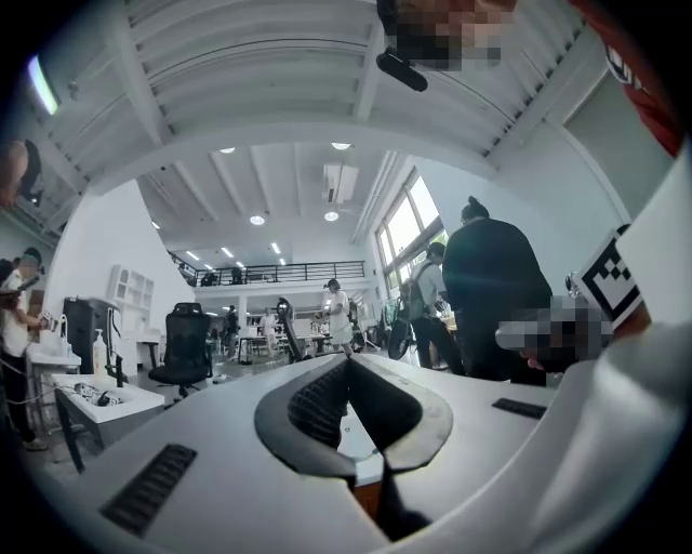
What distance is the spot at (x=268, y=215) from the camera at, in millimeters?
6990 mm
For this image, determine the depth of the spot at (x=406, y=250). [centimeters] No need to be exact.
467 cm
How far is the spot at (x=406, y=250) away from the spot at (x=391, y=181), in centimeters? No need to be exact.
223 cm
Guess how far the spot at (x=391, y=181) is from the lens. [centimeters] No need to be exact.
460 cm
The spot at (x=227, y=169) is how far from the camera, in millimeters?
4482 mm
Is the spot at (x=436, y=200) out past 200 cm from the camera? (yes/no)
yes
